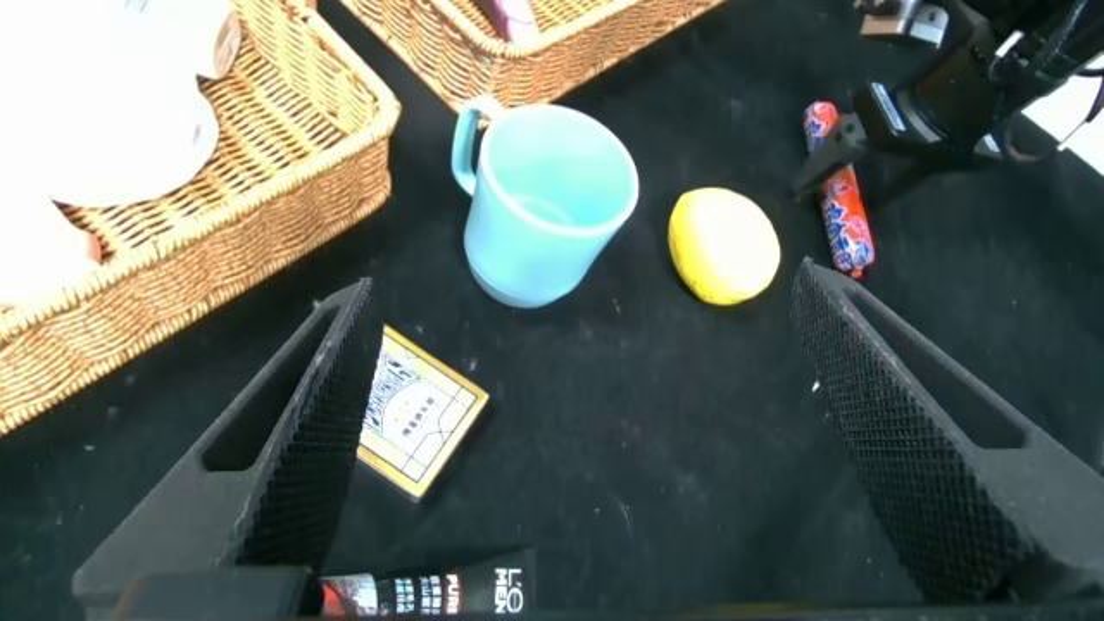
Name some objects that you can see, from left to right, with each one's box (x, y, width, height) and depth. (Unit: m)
wicker basket: [0, 0, 400, 433], 0.334 m
white round object: [29, 2, 188, 205], 0.283 m
black tube: [321, 549, 214, 67], 0.253 m
wicker basket: [342, 0, 381, 110], 0.359 m
light blue mug: [452, 97, 186, 212], 0.325 m
yellow lemon: [669, 188, 111, 117], 0.342 m
red snack wrapper: [804, 102, 71, 177], 0.403 m
black tube: [1021, 0, 67, 79], 0.294 m

